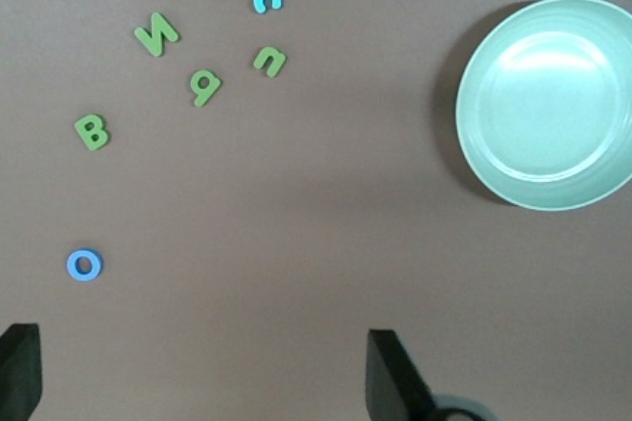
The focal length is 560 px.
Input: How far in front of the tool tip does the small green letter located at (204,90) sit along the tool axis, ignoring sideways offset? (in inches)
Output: around 14.3 in
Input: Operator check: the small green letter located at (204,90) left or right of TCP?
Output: left
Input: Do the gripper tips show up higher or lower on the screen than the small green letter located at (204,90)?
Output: lower
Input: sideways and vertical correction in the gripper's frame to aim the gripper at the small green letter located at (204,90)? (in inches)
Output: 0.9 in left, 3.3 in up
